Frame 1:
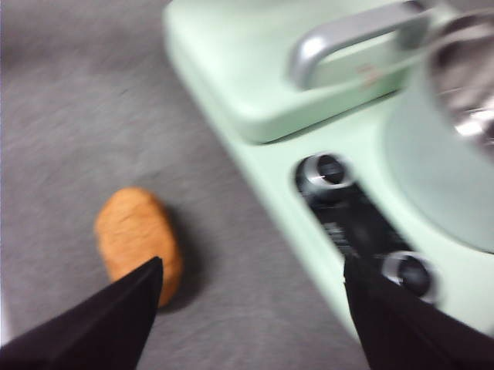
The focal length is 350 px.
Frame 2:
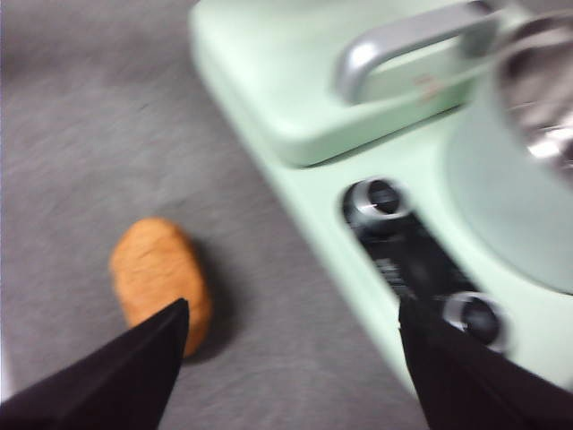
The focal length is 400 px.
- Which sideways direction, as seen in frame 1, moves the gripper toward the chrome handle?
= right
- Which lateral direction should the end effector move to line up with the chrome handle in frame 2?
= right
